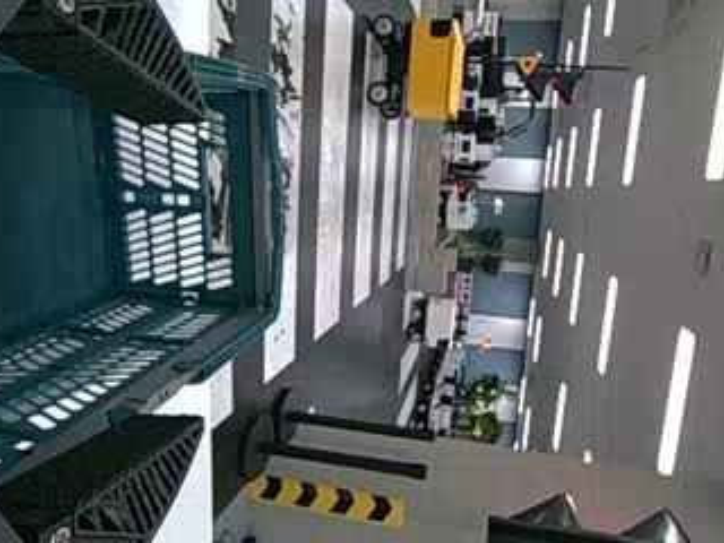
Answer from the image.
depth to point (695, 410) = 3.41 m.
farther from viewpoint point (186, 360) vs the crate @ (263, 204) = The crate @ (263, 204).
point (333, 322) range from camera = 3.68 m.
